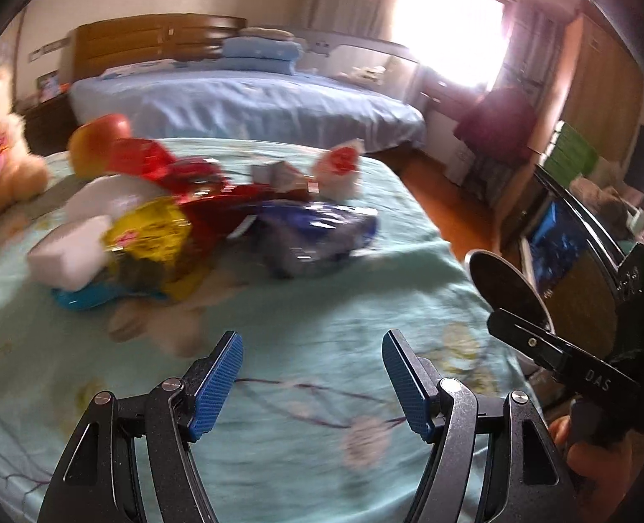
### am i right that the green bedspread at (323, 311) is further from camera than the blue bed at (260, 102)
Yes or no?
No.

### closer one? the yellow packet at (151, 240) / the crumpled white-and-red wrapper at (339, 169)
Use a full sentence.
Of the yellow packet at (151, 240) and the crumpled white-and-red wrapper at (339, 169), the lower depth value goes to the yellow packet.

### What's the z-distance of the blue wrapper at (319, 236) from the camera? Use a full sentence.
Measured from the camera, the blue wrapper at (319, 236) is 6.6 inches away.

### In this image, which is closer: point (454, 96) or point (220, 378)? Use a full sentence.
Depth-wise, of point (454, 96) and point (220, 378), the nearer is point (220, 378).

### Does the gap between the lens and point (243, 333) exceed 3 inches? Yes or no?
Yes.

